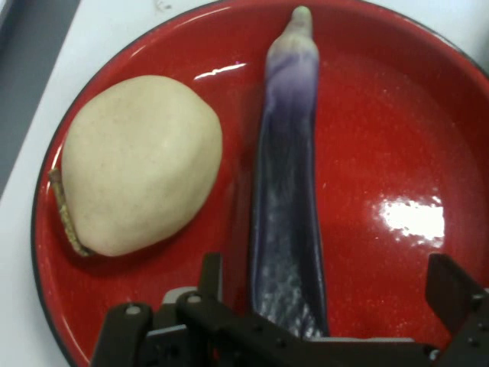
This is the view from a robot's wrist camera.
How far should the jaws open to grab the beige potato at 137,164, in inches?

It's about 3 in across.

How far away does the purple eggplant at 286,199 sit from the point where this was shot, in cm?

About 22 cm.

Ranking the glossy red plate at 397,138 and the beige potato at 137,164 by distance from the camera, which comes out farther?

The more distant is the glossy red plate.

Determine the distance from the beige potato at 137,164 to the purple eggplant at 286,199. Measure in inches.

Around 3 in.

